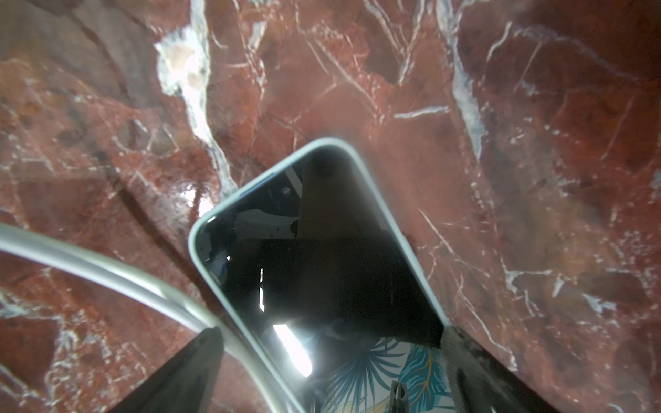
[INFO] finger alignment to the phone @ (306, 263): left 1 cm; up 2 cm
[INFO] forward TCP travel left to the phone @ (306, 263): 2 cm
